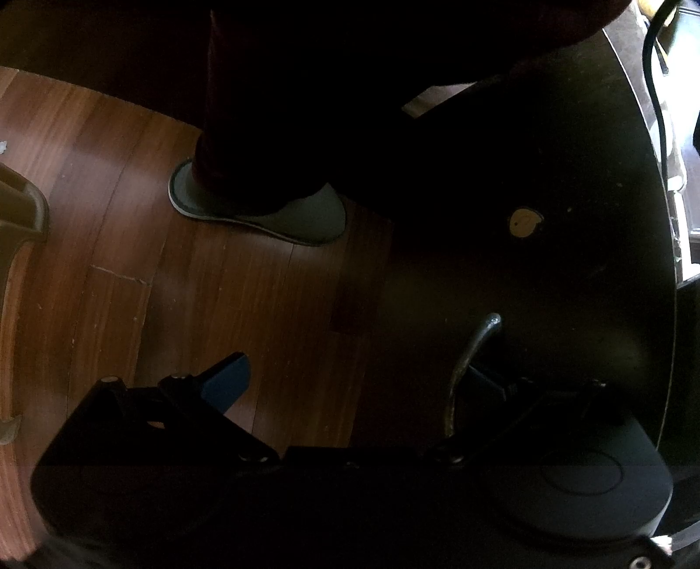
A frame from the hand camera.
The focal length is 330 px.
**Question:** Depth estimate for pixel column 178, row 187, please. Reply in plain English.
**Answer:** Its depth is about 60.3 cm.

